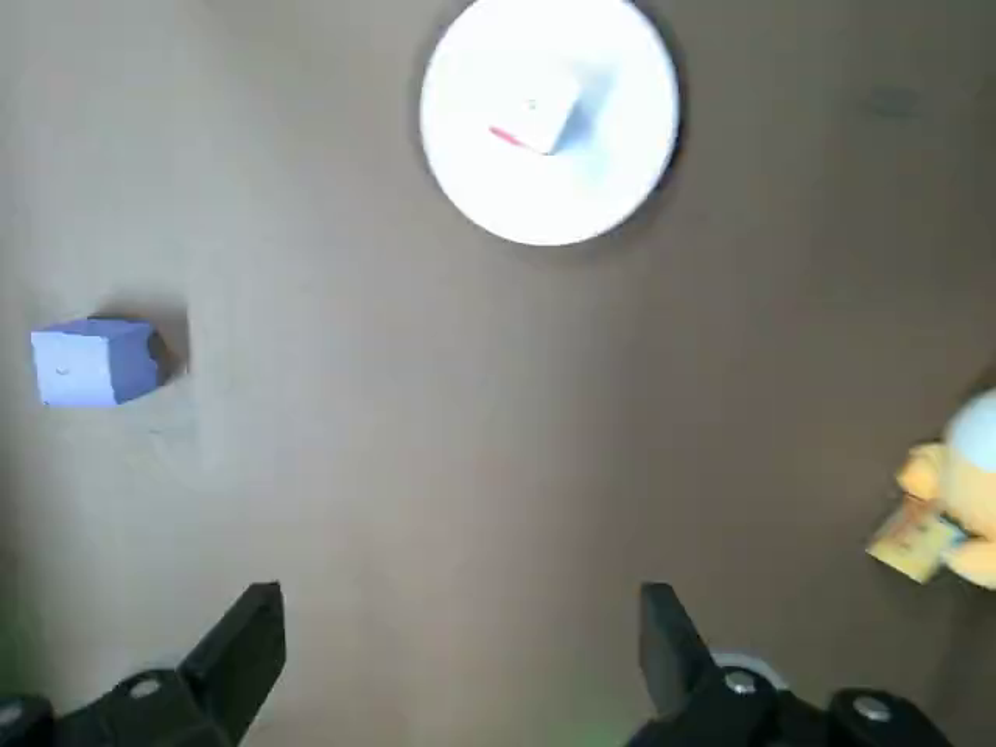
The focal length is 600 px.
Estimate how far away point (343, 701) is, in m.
0.60
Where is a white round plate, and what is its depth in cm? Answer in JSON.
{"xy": [557, 198], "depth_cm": 46.4}
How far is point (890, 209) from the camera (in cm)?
46.6
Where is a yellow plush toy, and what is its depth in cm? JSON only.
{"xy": [942, 525], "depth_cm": 47.0}
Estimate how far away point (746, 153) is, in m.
0.46
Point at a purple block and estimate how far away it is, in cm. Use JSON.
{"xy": [91, 361], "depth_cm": 44.8}
